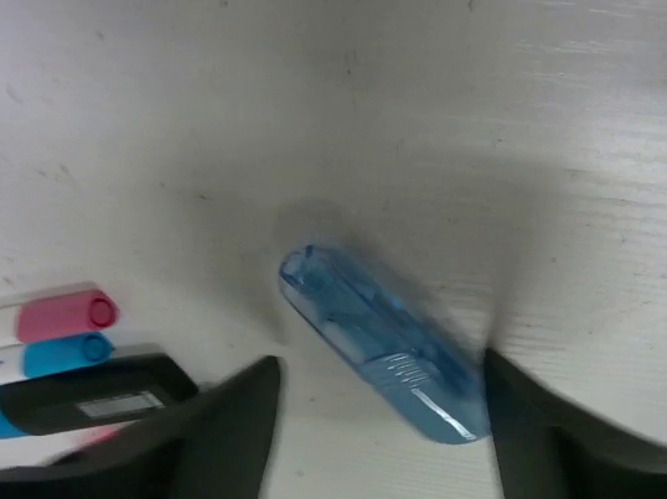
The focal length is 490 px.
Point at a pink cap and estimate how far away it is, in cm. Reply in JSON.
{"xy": [81, 312], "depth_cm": 14.6}
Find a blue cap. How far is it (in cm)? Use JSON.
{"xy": [56, 355], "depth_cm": 16.0}
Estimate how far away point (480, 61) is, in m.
0.091
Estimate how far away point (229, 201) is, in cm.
11.9
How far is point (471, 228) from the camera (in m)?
0.117
